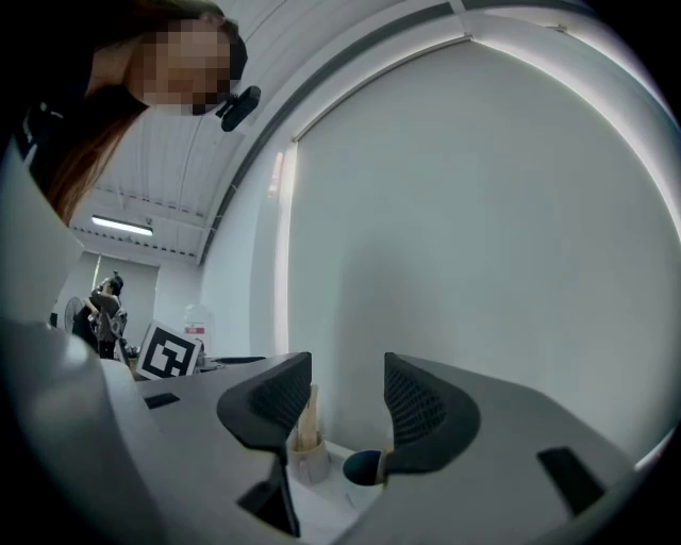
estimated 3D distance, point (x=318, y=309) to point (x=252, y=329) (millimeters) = 302
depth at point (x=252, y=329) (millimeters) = 602
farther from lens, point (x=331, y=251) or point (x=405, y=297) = point (x=331, y=251)
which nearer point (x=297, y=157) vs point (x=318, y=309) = point (x=318, y=309)
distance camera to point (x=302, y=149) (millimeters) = 1045
